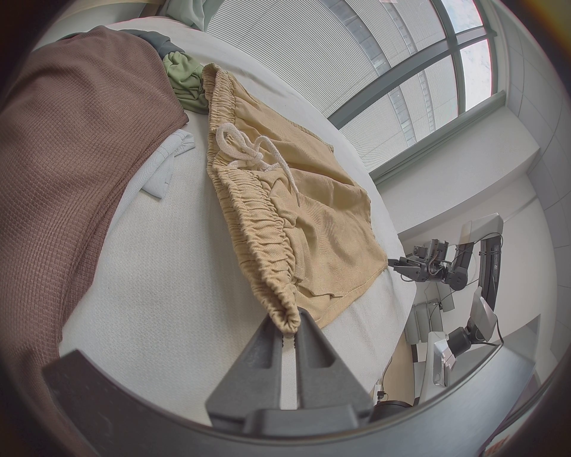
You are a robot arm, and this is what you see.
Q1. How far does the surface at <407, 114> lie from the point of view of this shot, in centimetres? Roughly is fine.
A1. 109 cm

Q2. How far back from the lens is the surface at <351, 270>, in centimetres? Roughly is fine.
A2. 24 cm

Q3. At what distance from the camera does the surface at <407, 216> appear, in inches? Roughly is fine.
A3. 64 in

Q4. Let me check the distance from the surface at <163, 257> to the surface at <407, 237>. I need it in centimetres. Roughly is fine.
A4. 264 cm

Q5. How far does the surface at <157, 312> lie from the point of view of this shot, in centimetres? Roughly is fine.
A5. 7 cm

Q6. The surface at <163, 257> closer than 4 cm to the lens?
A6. Nope

